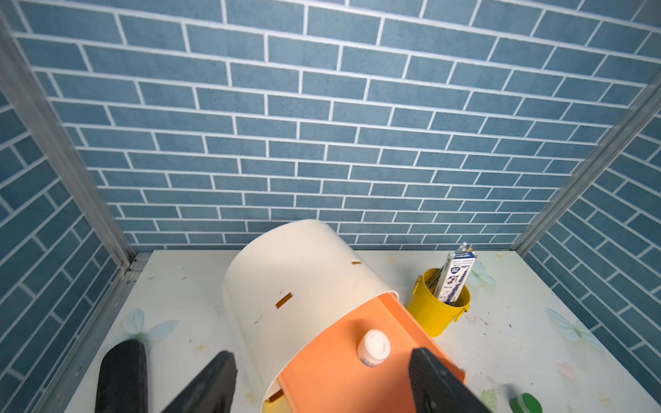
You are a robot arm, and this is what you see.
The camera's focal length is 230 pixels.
By how much, and which way, is the white-lidded jar at [375, 343] off to the side of the gripper? Reply in plain English.
Answer: Relative to the jaws, the side-to-side position of the white-lidded jar at [375, 343] is 6.4 cm right.
what depth is the white-lidded jar at [375, 343] at
Reply in plain English.
Answer: In camera coordinates, the white-lidded jar at [375, 343] has a depth of 28.3 cm.
